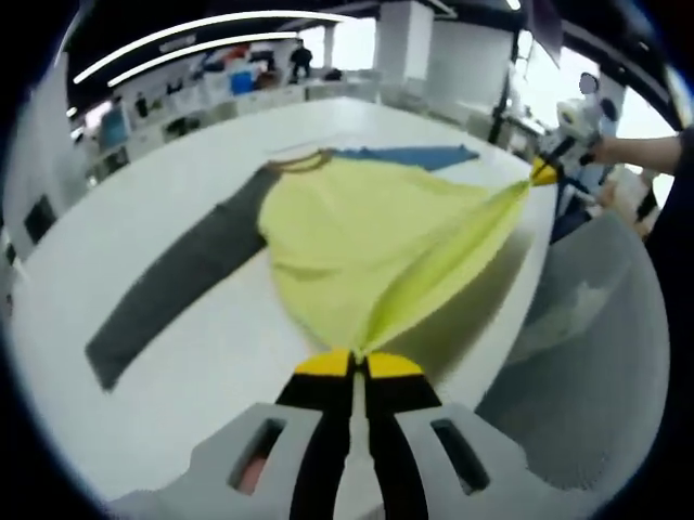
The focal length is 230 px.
Estimate the distance between the camera and the distant desks at (206, 98). -> 149.3 cm
Tell me whether point (325, 76) is closer to the camera than point (472, 399). Yes or no? -> no
Farther one, point (167, 342) or point (216, 133)? -> point (216, 133)
How far is the distant desks at (206, 98) to point (361, 298)? -> 248.6 cm
Along the viewing direction, how far away is point (262, 300)? -> 21.5 cm
What's the camera depth reading for point (361, 298)? -> 21.5 cm
I want to know how far point (492, 328) is from the camera. -> 20.5 cm
So how far is point (472, 399) from point (262, 300)? -> 22.0 cm
